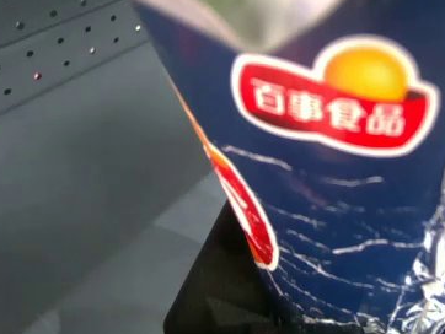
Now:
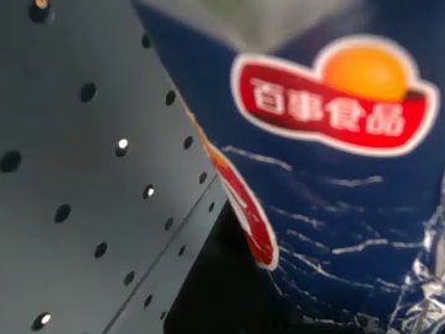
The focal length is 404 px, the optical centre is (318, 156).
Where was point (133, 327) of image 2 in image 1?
[76, 37]
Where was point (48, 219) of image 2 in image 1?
out of view
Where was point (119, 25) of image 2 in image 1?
out of view
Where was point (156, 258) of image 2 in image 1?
[98, 7]
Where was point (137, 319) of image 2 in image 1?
[79, 35]
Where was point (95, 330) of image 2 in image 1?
[61, 15]
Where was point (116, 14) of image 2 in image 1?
out of view
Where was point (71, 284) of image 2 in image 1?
out of view
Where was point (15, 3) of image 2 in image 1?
out of view
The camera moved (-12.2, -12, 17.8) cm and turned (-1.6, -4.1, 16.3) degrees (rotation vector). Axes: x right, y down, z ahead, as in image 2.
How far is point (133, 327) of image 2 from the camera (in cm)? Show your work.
Match in image 1: (76, 37)
Lens distortion: small
Corrected for the turn = (76, 37) rotated by (1.6, 4.1, -16.3) degrees = (88, 96)
Disparity in y = 96 − 327 = -231 px
Pixels from centre = 96 − 156 = -60 px
Depth = (focal length × move down − pixels from centre × move ahead) ÷ disparity = (404 × (-12) − (-60) × 17.8) ÷ (-231) = (-4848 − (-1068)) ÷ (-231) = -3780 ÷ (-231) = 16.4 cm
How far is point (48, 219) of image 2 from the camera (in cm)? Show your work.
Match in image 1: out of view, so can't triangulate
Depth ≈ 10.1 cm
